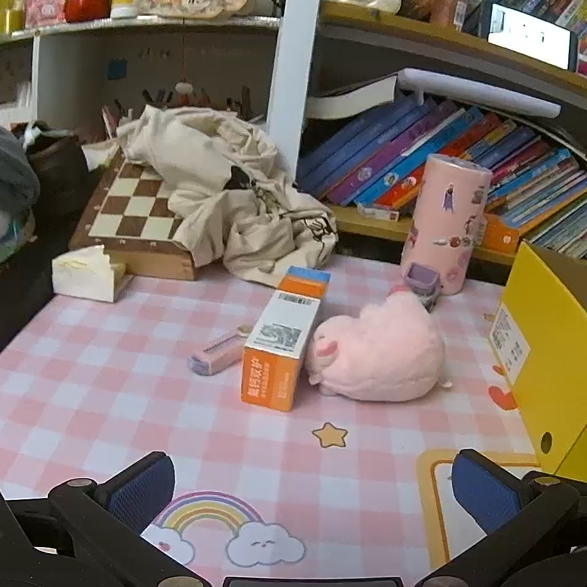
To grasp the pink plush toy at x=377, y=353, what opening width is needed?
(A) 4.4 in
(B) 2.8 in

B

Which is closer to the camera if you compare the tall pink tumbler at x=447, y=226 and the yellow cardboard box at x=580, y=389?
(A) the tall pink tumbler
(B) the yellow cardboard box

B

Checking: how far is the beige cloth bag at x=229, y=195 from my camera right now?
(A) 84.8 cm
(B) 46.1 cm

B

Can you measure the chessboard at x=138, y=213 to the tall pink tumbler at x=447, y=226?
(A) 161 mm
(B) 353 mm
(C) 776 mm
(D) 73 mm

B

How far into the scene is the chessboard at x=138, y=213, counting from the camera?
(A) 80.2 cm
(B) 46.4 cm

B

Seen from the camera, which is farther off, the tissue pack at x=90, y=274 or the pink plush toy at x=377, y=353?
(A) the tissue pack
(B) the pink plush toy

A

